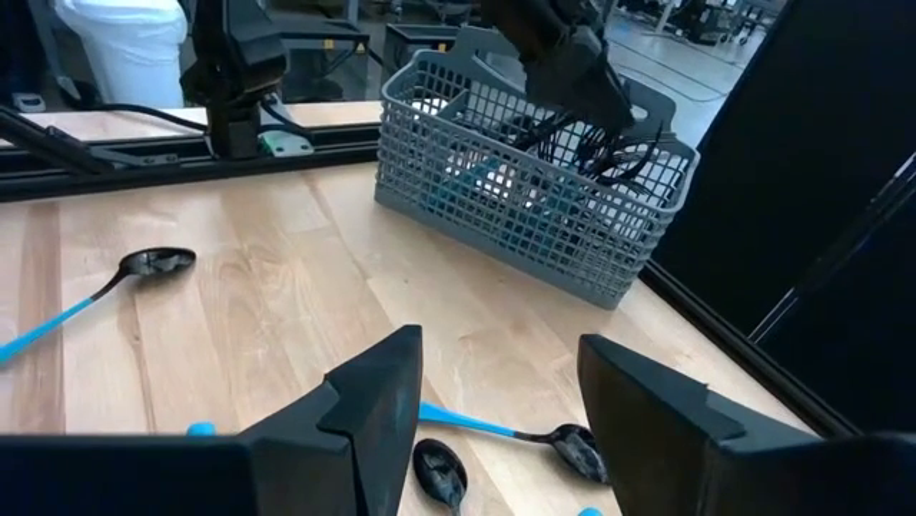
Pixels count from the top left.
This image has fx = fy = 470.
If the spoon at x=158, y=263 were knocked directly away from the blue handle at x=20, y=343, would it slide toward the right or left edge of the picture?
right
To widen the gap between the blue handle at x=20, y=343 and the spoon at x=158, y=263 by moving only the spoon at x=158, y=263, should it be shoved left or right in the image?
right
With scissors working down from the picture's top, which of the spoon at x=158, y=263 or the blue handle at x=20, y=343 do they reach first?
the spoon
A scan reads the image's pixels row by row starting from the bottom. Which does it reach first, the spoon at x=158, y=263 or the blue handle at x=20, y=343?
the blue handle
